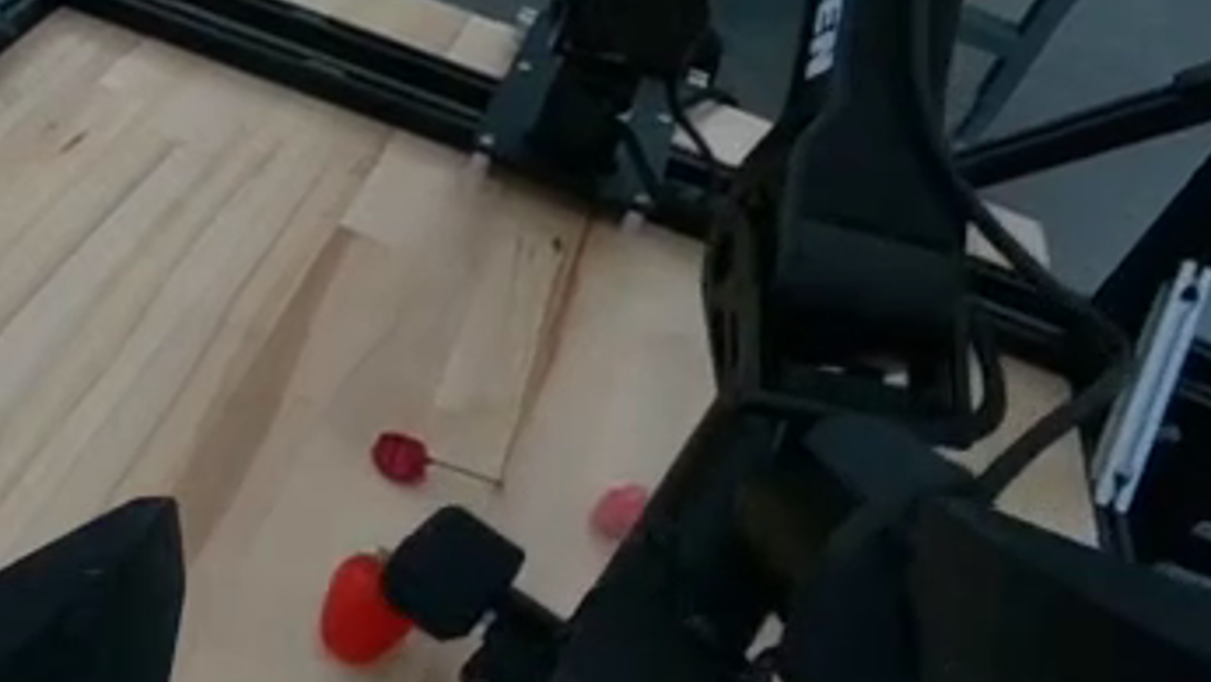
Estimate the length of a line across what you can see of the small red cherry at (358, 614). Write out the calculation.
Real span ≈ 4.1 cm
Edge pixels: (336, 567), (378, 655)
Apparent span = √((378 − 336)² + (655 − 567)²) = 98 px
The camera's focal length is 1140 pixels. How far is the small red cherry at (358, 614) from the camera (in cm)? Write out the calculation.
Distance from the camera = focal length × real span ÷ apparent span = 1140 × 4.1 ÷ 98 = 47.7 cm
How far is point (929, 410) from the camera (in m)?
0.354
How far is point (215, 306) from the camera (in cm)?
61.4
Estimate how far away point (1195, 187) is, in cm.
67.3
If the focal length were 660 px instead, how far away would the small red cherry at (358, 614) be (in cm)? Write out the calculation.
Distance from the camera = focal length × real span ÷ apparent span = 660 × 4.1 ÷ 98 = 27.6 cm
